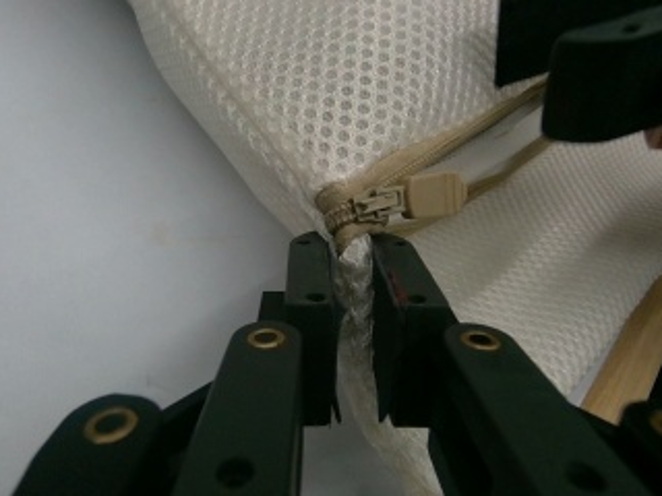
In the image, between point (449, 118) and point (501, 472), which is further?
point (449, 118)

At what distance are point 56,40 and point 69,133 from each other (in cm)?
6.2

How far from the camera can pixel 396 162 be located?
10.7 cm

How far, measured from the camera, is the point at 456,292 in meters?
0.141

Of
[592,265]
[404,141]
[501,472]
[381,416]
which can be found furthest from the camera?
[592,265]

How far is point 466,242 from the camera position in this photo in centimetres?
15.4

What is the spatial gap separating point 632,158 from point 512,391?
0.589 ft

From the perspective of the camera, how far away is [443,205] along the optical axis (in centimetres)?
10.5

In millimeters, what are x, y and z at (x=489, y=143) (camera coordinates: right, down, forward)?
(53, -35, 155)

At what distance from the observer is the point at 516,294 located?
0.143 m

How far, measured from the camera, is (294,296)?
78mm

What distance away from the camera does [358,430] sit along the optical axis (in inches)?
4.33

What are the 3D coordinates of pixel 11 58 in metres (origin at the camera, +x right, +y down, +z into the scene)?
(-0.129, -0.076, 0.172)

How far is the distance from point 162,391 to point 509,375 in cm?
8.4

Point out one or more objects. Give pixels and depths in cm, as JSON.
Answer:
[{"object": "tan zipper slider", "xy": [383, 199], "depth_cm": 10.0}]

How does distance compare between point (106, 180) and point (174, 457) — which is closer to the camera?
point (174, 457)

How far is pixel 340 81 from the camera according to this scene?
0.114m

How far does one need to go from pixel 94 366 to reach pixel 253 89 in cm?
8.0
